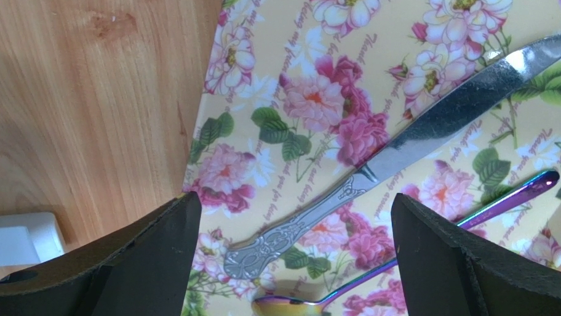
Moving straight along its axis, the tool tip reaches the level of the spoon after 0.8 centimeters.
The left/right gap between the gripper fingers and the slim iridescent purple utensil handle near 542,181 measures 13.1 centimeters right.
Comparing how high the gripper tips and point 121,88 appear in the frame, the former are lower.
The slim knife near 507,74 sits 12.3 centimeters from the gripper's fingertips.
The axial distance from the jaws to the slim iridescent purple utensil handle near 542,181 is 4.6 centimeters.
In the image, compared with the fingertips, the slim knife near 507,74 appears higher.
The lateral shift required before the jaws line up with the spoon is 0.4 centimeters left.
